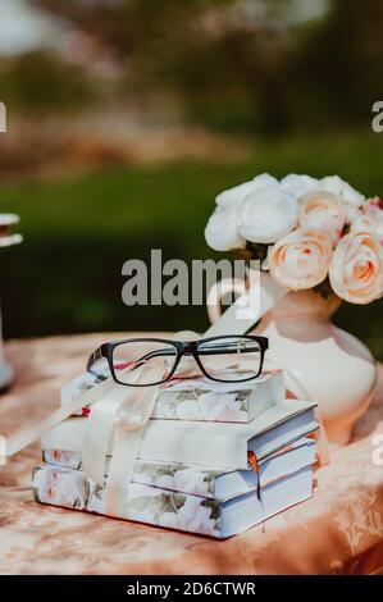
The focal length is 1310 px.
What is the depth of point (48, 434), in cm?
104.2
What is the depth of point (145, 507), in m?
1.00
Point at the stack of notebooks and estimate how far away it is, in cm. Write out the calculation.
Pixel: (195, 457)
Opposite edges: (33, 473), (313, 445)
Size in the image = √((313 - 33)² + (473 - 445)²) = 281 px
True size ≈ 21.2 cm
Depth = focal length × true size / size in the image = 1310 × 21.2 / 281 = 98.8 cm
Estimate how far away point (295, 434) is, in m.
1.02
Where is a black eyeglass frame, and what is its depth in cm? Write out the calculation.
Pixel: (179, 351)
Opposite edges: (89, 359), (265, 351)
Size in the image = √((265 - 89)² + (359 - 351)²) = 176 px
True size ≈ 13.9 cm
Depth = focal length × true size / size in the image = 1310 × 13.9 / 176 = 103.5 cm
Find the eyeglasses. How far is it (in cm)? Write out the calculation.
Pixel: (181, 359)
Opposite edges: (87, 363), (264, 355)
Size in the image = √((264 - 87)² + (363 - 355)²) = 177 px
True size ≈ 14.3 cm
Depth = focal length × true size / size in the image = 1310 × 14.3 / 177 = 105.8 cm
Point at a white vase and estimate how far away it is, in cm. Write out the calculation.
Pixel: (320, 360)
Opposite edges: (285, 297), (356, 419)
Size in the image = √((356 - 285)² + (419 - 297)²) = 141 px
True size ≈ 12.3 cm
Depth = focal length × true size / size in the image = 1310 × 12.3 / 141 = 114.3 cm
